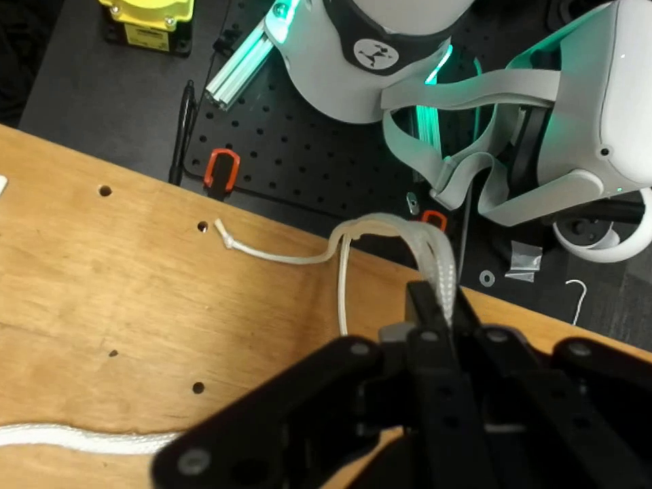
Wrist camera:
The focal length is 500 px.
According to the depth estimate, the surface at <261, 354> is 0.416 meters from the camera.
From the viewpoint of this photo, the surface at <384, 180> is 0.548 meters away.
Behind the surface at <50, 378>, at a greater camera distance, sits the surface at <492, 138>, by 0.120 meters.
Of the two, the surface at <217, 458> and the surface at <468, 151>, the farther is the surface at <468, 151>.
